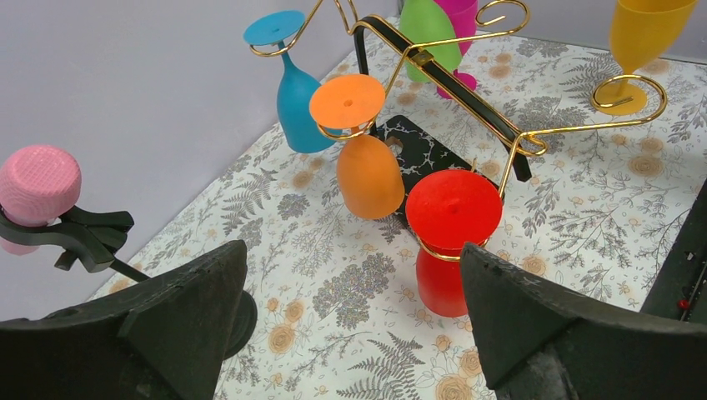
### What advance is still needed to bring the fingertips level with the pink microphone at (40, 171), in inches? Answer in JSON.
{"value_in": 3.2}

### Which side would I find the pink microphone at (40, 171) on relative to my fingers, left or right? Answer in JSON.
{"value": "left"}

